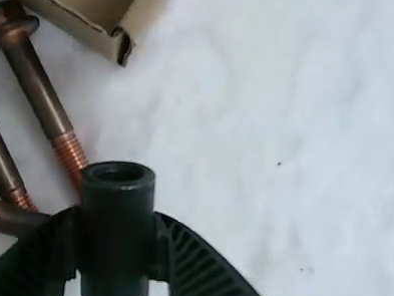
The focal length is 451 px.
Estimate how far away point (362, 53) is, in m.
0.165
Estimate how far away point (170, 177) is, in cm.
16.3
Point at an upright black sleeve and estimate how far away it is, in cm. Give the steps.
Location: (117, 235)
Opposite edges: (82, 236), (156, 236)
Apparent size = 156 − 82 = 74 px
Actual size ≈ 1.9 cm
Distance from the camera = focal length × actual size / apparent size = 451 × 1.9 / 74 = 11.6 cm
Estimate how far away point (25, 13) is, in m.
0.148
